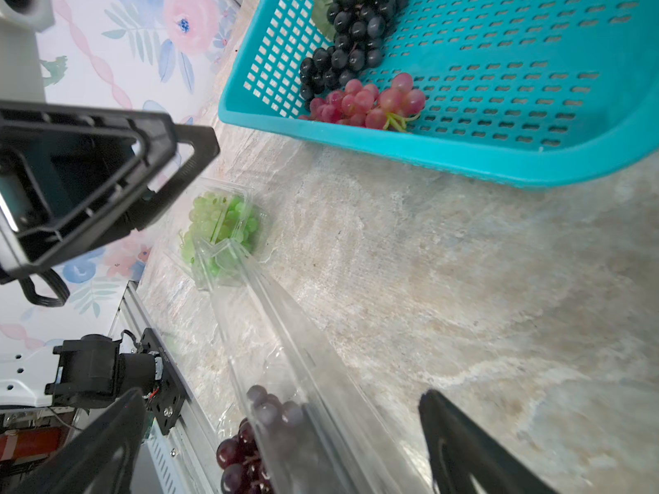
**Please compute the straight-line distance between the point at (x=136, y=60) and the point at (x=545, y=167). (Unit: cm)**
77.6 cm

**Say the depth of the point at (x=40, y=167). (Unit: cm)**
10.5 cm

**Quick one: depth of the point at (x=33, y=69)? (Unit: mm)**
116 mm

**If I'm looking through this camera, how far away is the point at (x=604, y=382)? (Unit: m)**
0.189 m

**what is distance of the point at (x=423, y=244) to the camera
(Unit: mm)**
267 mm

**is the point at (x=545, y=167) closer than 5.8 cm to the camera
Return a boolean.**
false

